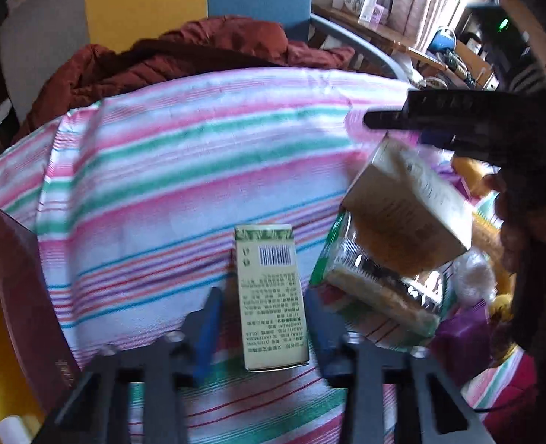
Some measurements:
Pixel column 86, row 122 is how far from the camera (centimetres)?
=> 18.7 cm.
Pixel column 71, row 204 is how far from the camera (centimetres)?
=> 14.1 cm.
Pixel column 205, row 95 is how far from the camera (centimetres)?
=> 21.5 cm.
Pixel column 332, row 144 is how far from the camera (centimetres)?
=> 20.5 cm.
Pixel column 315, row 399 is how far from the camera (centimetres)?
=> 10.4 cm.
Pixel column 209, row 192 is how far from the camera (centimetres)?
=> 15.8 cm.
